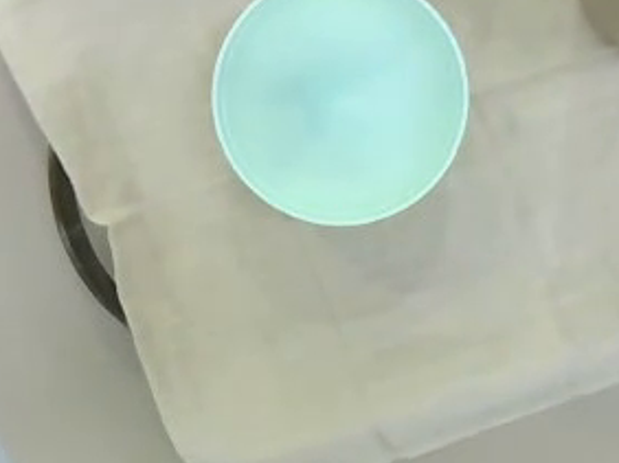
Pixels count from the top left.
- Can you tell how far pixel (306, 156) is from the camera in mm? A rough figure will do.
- 386mm
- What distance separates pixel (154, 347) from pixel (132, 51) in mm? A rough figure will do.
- 156mm
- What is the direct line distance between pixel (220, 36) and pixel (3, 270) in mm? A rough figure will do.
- 181mm
